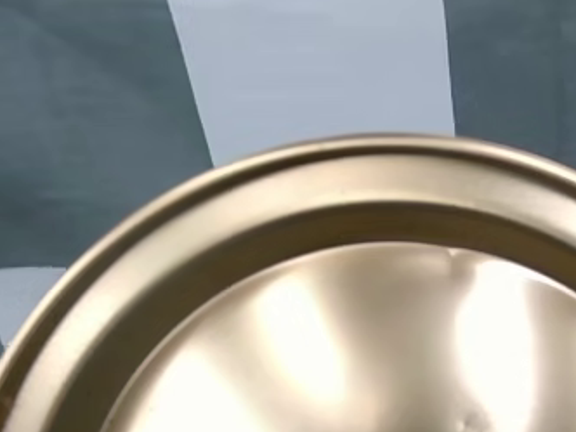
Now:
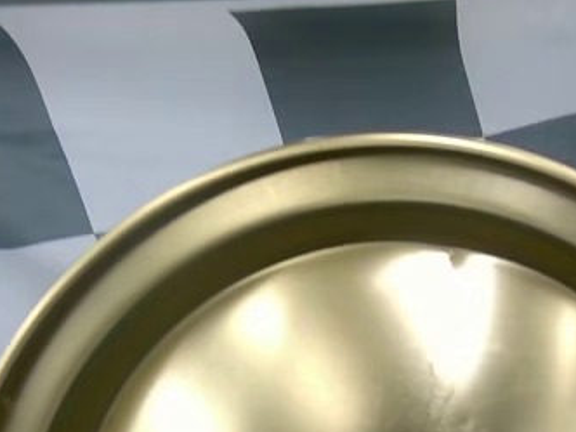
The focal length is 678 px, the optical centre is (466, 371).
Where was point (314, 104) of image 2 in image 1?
out of view
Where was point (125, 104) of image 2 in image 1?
out of view
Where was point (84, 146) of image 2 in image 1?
out of view
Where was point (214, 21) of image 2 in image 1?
out of view
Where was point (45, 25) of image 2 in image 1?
out of view
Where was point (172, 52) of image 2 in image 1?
out of view
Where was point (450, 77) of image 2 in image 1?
out of view
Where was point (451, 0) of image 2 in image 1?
out of view
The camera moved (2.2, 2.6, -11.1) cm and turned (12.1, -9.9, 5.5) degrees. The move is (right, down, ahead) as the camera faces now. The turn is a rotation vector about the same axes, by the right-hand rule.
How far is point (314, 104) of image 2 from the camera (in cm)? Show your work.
In image 1: out of view, so can't triangulate
Estimated depth ≈ 53.5 cm
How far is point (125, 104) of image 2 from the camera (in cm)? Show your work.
In image 1: out of view, so can't triangulate
Estimated depth ≈ 51.5 cm
